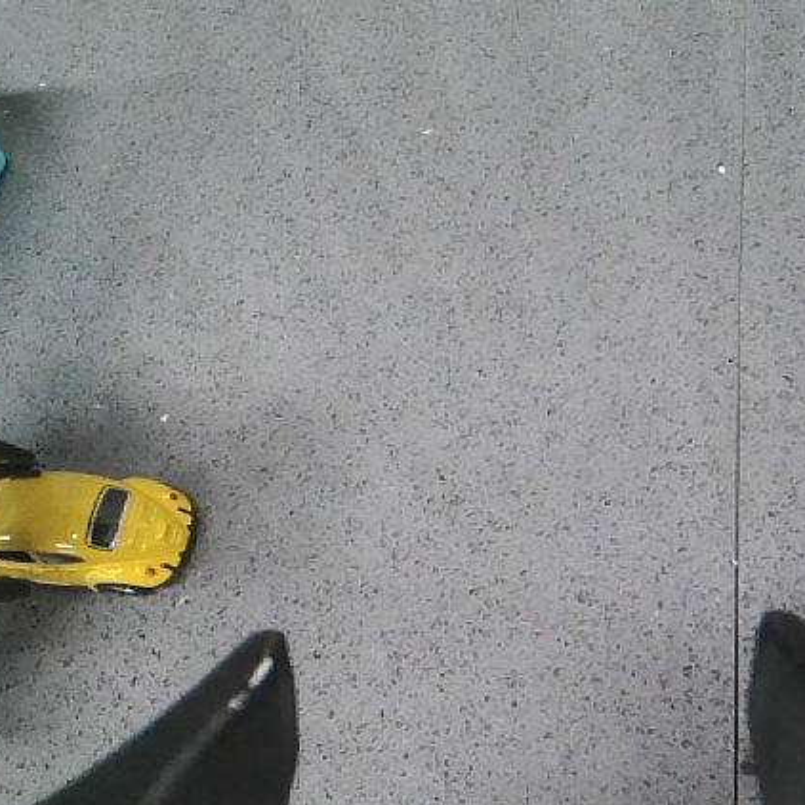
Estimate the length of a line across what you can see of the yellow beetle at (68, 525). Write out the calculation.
Actual span ≈ 4.4 cm
Opposite edges: (64, 583), (73, 473)
Span in pixels = √((73 − 64)² + (583 − 473)²) = 110 px
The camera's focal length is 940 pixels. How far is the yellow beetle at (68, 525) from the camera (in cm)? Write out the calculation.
Distance from the camera = focal length × actual span / span in pixels = 940 × 4.4 / 110 = 37.6 cm
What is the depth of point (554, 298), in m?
0.414
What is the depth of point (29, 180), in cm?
52.2
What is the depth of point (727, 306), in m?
0.393
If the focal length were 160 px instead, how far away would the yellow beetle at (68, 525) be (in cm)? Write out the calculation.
Distance from the camera = focal length × actual span / span in pixels = 160 × 4.4 / 110 = 6.4 cm
